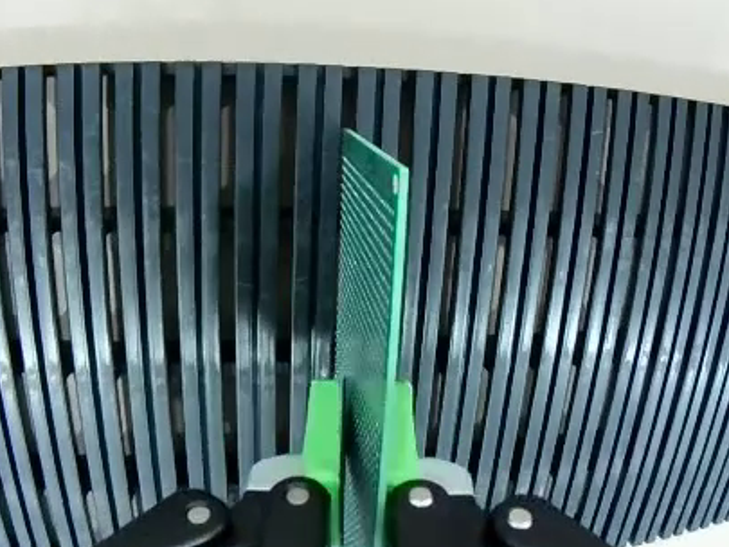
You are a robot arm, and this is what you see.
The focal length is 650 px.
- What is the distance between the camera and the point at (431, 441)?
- I'd say 20.7 cm.
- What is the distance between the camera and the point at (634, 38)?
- I'd say 19.7 cm.
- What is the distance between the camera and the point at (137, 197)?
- I'd say 16.5 cm.
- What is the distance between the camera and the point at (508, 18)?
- I'd say 18.8 cm.
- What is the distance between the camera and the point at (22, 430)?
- I'd say 17.7 cm.
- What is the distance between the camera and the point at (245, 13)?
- I'd say 17.3 cm.
